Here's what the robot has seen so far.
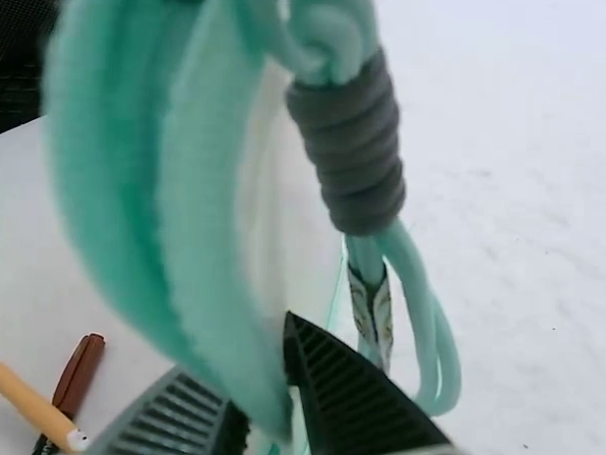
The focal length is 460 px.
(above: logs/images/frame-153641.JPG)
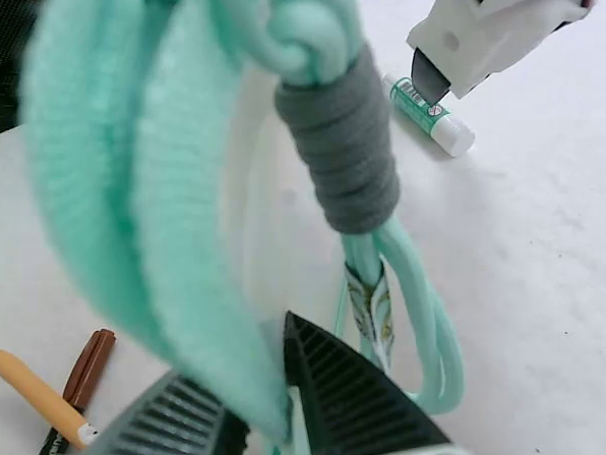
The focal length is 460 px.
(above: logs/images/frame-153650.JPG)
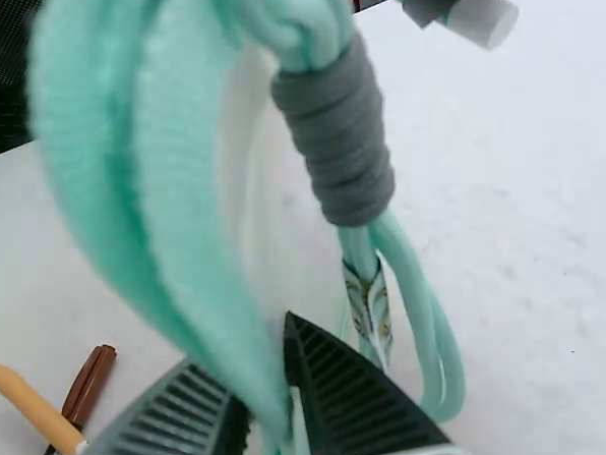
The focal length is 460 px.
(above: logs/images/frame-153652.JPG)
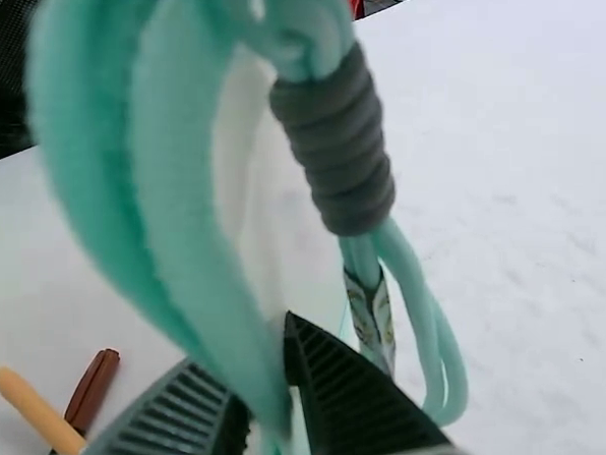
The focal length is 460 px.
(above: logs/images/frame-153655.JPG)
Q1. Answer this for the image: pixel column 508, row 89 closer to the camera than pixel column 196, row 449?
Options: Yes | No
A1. No

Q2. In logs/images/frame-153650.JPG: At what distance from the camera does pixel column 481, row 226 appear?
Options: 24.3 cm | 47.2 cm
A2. 24.3 cm

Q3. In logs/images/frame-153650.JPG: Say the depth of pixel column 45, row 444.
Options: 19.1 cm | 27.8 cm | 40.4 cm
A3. 19.1 cm

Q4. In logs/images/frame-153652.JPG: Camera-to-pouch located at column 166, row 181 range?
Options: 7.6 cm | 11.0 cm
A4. 11.0 cm

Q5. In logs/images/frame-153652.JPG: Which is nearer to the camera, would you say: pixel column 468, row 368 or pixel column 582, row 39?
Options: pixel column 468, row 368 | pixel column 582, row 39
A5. pixel column 468, row 368

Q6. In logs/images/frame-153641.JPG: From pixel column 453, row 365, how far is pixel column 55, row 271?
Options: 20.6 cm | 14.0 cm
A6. 20.6 cm

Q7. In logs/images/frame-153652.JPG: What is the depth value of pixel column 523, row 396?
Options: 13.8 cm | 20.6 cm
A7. 20.6 cm

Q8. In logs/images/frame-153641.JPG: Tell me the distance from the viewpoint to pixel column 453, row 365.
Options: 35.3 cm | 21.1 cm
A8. 21.1 cm

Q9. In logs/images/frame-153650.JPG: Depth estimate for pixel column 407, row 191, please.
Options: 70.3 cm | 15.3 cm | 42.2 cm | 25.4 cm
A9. 25.4 cm

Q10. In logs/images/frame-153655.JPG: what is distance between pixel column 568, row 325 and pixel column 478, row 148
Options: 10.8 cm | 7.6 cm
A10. 10.8 cm

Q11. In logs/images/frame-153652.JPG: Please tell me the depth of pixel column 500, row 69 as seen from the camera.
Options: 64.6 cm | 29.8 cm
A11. 29.8 cm

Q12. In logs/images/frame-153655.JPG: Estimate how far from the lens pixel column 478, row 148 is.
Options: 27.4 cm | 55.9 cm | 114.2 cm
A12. 27.4 cm

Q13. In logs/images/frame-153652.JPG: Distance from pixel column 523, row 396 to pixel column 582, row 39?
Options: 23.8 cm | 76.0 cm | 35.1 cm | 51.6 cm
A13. 23.8 cm

